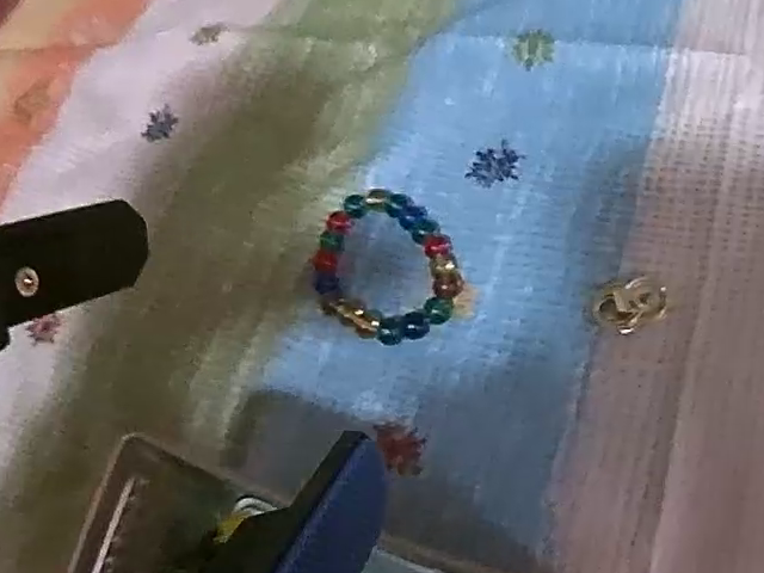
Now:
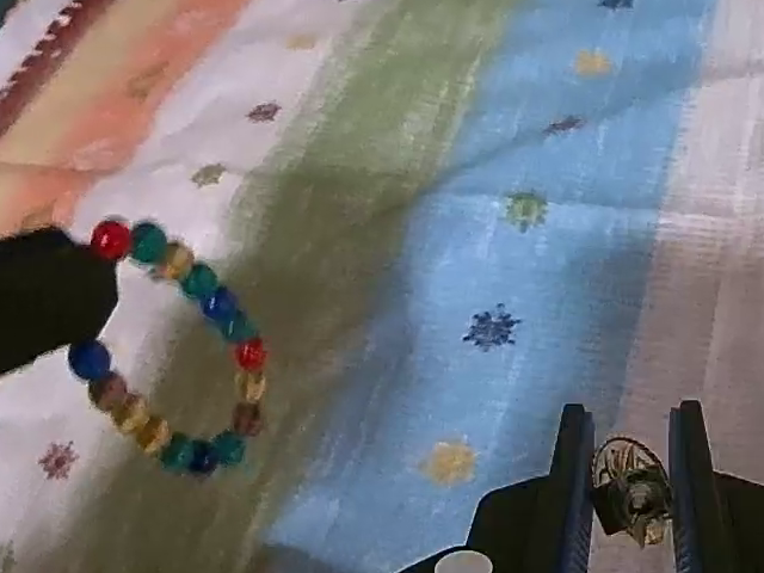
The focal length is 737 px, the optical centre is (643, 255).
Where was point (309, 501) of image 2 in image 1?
[301, 343]
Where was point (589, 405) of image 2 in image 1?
[596, 236]
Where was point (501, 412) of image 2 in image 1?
[504, 244]
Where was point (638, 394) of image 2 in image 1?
[648, 225]
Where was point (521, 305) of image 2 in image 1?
[525, 140]
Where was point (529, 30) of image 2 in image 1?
out of view
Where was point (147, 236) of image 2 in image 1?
moved
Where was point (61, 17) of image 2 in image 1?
out of view
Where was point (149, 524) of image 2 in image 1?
[136, 378]
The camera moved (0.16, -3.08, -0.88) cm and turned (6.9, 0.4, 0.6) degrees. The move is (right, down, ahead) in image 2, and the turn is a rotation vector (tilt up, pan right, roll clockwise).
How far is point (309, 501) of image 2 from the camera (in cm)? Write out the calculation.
In image 1: (301, 343)
Lens distortion: too large to triangulate
Estimated depth ~ 24.6 cm
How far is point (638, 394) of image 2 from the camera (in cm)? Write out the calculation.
In image 1: (648, 225)
Lens distortion: small
Without the rotation = (648, 225) rotated by (-6.9, -0.4, -0.6) degrees = (643, 314)
Disparity in y = 314 - 394 = -80 px
Pixels from centre = 314 - 255 = 59 px
Depth = (focal length * move down - pixels from centre * move ahead) / disparity = (737 * (-3.08) - 59 * (-0.88)) / (-80) = (-2269.96 - (-51.92)) / (-80) = -2218.04 / (-80) = 27.7 cm
